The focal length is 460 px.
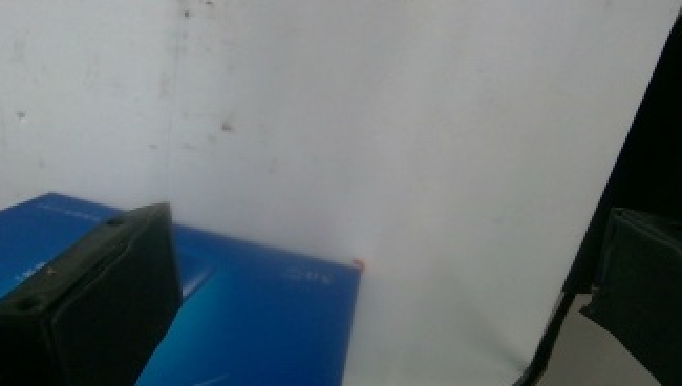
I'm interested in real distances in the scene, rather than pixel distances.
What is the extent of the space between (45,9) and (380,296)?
30.6 cm

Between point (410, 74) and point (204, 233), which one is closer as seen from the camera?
point (410, 74)

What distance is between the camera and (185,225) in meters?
0.341

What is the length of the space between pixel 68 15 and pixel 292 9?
15.2 cm

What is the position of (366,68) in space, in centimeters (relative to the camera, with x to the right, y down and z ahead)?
(1.6, -8.0, 29.6)

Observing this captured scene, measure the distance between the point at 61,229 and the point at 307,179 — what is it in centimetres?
16.3

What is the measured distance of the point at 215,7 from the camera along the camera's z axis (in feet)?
0.966

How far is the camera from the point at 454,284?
1.092 ft

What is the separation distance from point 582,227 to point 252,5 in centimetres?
26.4

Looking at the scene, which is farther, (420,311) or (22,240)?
(420,311)

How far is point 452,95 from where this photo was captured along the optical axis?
29.5 centimetres

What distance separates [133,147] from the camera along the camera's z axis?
12.92 inches

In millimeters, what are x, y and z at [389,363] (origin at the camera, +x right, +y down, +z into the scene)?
(38, 137, 359)

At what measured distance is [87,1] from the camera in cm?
30.2

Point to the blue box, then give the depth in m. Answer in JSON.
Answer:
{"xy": [252, 324], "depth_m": 0.249}

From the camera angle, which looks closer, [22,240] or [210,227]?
[22,240]

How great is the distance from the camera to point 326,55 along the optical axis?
0.971 feet

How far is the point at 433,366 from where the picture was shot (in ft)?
1.167
